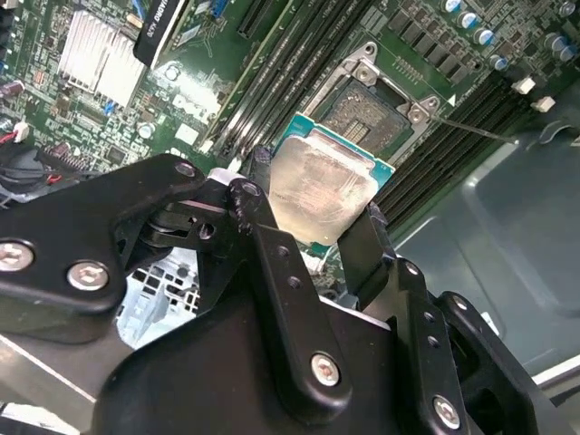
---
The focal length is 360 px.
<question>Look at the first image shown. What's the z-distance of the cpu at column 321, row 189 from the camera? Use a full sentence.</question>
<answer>The estimated depth of the cpu at column 321, row 189 from the camera is 142 mm.</answer>
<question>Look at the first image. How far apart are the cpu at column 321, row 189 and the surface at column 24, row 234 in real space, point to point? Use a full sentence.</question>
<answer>The real-world distance between the cpu at column 321, row 189 and the surface at column 24, row 234 is approximately 100 mm.</answer>
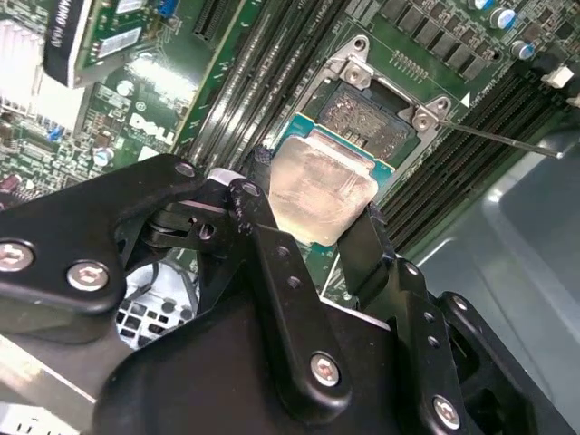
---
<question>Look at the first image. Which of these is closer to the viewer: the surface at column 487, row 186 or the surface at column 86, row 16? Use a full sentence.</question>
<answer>Checking the surface at column 487, row 186 against the surface at column 86, row 16, the one with less depth is the surface at column 86, row 16.</answer>
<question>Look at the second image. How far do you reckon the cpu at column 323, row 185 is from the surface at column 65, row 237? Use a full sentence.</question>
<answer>The cpu at column 323, row 185 and the surface at column 65, row 237 are 95 mm apart.</answer>
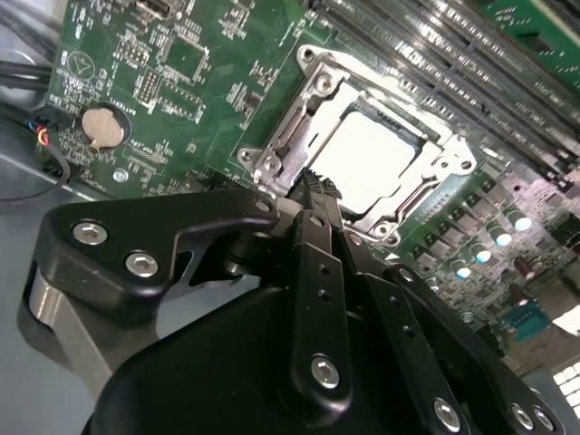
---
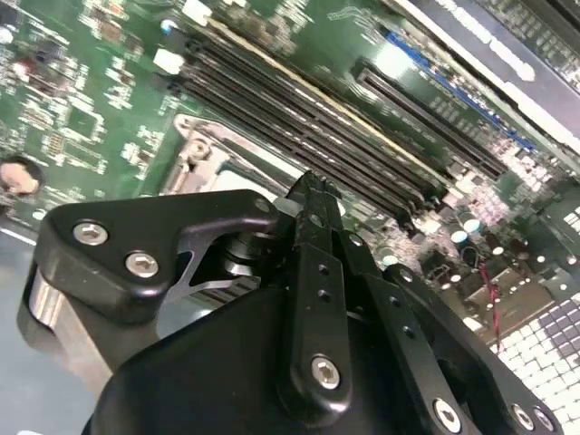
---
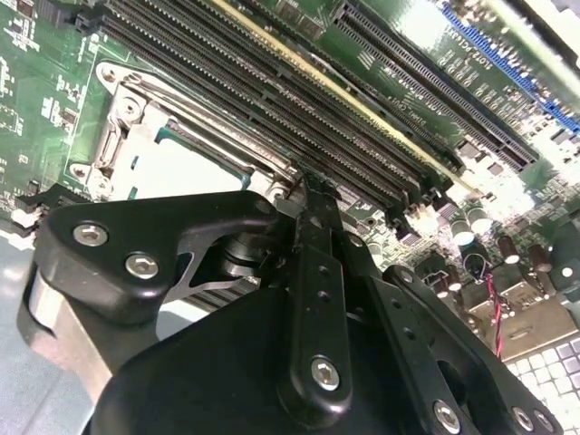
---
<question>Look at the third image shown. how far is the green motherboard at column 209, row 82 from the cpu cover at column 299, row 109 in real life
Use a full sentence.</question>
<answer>Going straight from the cpu cover at column 299, row 109 to the green motherboard at column 209, row 82 covers 43 mm.</answer>
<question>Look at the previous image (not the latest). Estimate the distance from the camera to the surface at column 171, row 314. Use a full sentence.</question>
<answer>Measured from the camera, the surface at column 171, row 314 is 239 mm away.</answer>
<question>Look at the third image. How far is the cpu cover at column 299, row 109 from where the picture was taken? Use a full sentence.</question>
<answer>In camera coordinates, the cpu cover at column 299, row 109 has a depth of 161 mm.</answer>
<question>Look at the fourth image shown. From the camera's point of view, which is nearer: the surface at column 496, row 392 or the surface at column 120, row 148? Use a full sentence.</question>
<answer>Between the surface at column 120, row 148 and the surface at column 496, row 392, the nearer to the camera turns out to be the surface at column 496, row 392.</answer>
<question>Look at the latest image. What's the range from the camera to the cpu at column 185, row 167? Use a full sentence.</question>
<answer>Along the camera's viewing axis, the cpu at column 185, row 167 is 152 mm out.</answer>
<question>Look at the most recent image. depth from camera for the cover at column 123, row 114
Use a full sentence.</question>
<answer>The photo places the cover at column 123, row 114 at a depth of 140 mm.</answer>
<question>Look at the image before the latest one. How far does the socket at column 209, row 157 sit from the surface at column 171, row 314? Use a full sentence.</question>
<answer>The direct distance between the surface at column 171, row 314 and the socket at column 209, row 157 works out to 117 mm.</answer>
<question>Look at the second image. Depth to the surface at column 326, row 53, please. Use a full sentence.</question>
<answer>The z-distance from the camera to the surface at column 326, row 53 is 178 mm.</answer>
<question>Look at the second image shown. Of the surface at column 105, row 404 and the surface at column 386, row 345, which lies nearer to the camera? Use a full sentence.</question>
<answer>Of the surface at column 105, row 404 and the surface at column 386, row 345, the one in front from the camera's view is the surface at column 105, row 404.</answer>
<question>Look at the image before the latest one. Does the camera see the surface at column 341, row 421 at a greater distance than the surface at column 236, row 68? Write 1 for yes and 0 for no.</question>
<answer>0</answer>
